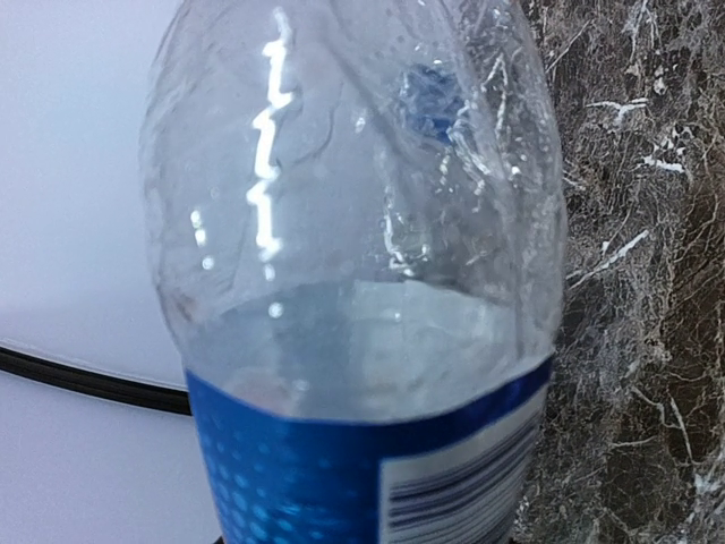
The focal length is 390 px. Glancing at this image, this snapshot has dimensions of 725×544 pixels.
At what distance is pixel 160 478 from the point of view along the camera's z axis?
1.329 feet

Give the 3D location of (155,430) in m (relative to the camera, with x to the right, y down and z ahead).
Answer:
(-0.297, 0.235, 0.499)

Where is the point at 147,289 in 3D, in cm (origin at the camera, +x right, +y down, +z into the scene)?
(-31.2, 2.5, 53.4)

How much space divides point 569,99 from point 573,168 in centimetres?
7.9

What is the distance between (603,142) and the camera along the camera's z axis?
0.277m

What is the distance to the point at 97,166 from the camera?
0.471m

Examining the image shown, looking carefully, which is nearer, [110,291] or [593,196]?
[593,196]

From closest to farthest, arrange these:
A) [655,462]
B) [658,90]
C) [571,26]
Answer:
1. [655,462]
2. [658,90]
3. [571,26]

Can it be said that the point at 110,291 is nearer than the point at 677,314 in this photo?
No

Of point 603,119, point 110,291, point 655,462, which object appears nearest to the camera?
point 655,462

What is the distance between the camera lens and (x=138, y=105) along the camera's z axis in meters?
0.469

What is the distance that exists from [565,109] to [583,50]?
7.0 centimetres

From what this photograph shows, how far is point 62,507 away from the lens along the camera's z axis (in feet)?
0.952

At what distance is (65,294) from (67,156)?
21.2 cm

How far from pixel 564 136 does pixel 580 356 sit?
0.206 m

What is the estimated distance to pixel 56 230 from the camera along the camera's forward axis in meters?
0.470

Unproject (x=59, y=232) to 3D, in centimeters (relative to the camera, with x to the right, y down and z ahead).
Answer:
(-44.8, -6.1, 47.3)

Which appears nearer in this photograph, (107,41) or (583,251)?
(583,251)

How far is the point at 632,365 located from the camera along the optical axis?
0.728 feet

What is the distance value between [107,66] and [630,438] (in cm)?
73.7

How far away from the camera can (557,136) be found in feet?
1.082

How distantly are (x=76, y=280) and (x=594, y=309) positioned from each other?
2.169 feet

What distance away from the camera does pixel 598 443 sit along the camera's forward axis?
230 millimetres
